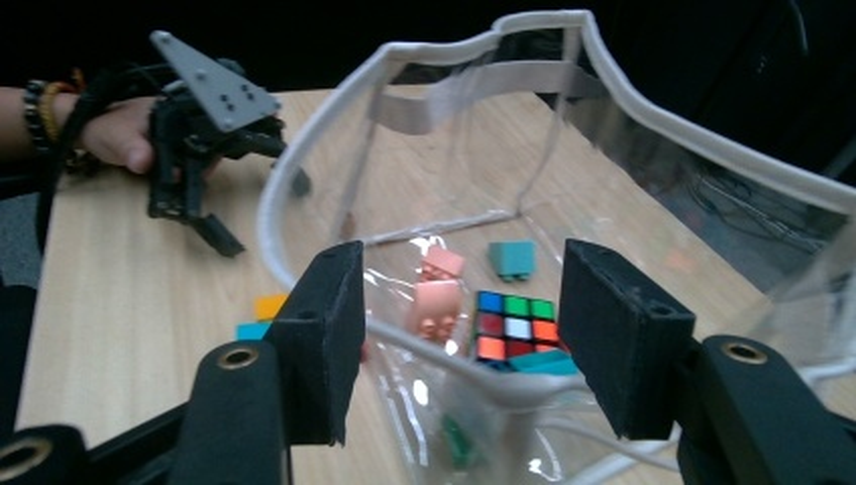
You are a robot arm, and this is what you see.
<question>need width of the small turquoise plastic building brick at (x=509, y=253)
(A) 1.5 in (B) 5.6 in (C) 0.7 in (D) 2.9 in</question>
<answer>(A) 1.5 in</answer>
